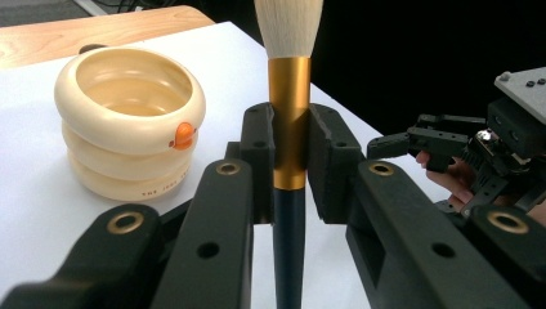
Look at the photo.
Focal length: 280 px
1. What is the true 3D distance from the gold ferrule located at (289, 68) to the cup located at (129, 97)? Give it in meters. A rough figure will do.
0.21 m
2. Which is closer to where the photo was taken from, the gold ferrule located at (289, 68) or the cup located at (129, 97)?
the gold ferrule
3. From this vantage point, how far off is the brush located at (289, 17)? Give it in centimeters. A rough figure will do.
9 cm
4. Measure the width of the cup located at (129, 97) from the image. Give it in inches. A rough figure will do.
4 in
